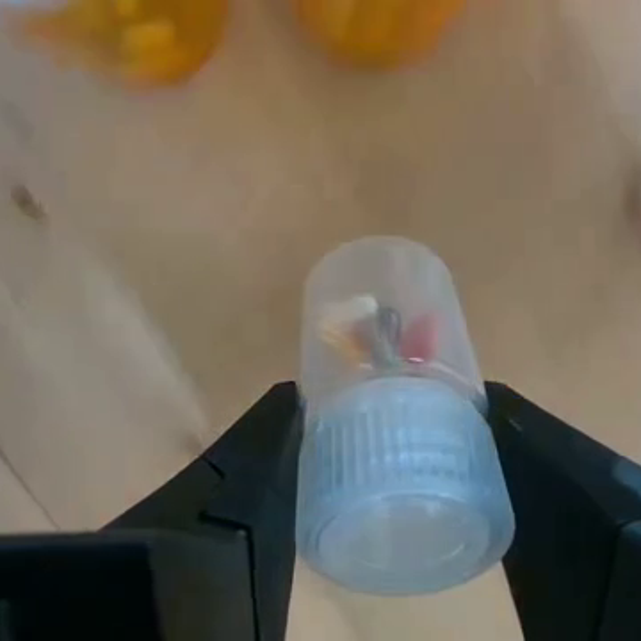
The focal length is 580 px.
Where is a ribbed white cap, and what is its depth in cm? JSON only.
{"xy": [394, 412], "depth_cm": 8.7}
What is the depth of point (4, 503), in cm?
28.5
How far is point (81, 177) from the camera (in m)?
0.26
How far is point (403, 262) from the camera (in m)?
0.14
